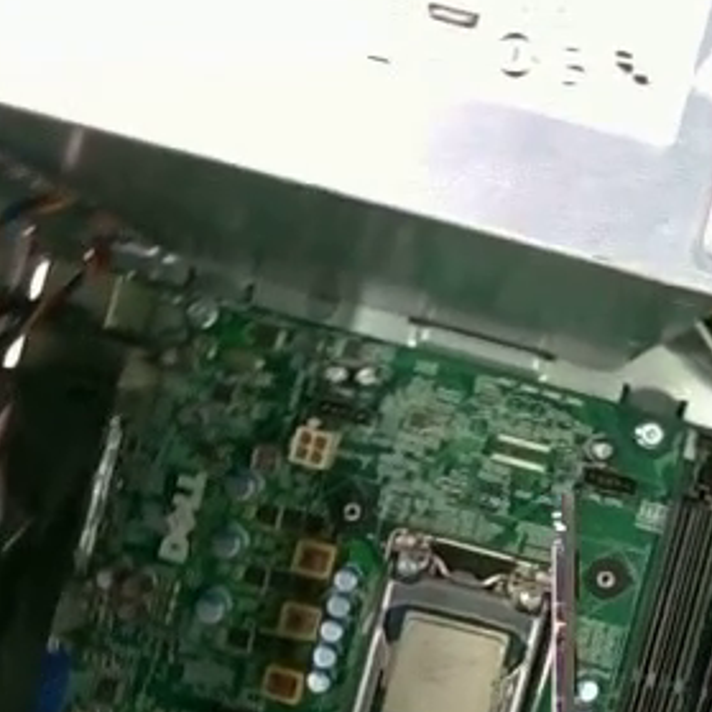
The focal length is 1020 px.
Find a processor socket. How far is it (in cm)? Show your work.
Position in the image: (463, 616)
Edges: (368, 644), (531, 685)
Size in the image = sqrt((531 - 368)^2 + (685 - 644)^2) = 168 px
True size ≈ 4.7 cm
Distance from the camera = focal length * true size / size in the image = 1020 * 4.7 / 168 = 28.5 cm
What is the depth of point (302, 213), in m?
0.17
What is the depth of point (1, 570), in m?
0.21
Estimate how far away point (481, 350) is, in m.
0.30
